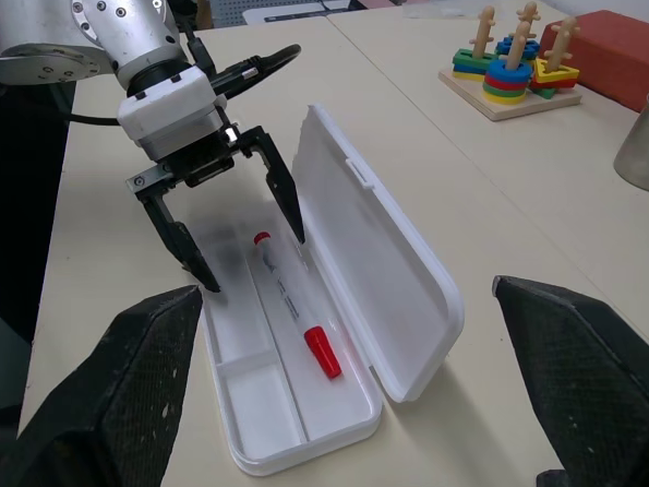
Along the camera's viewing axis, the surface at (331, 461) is 23.2 centimeters out.
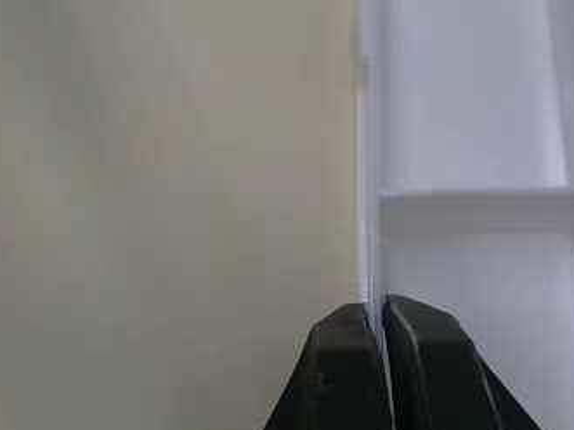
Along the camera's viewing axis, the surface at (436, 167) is 11.5 centimeters out.
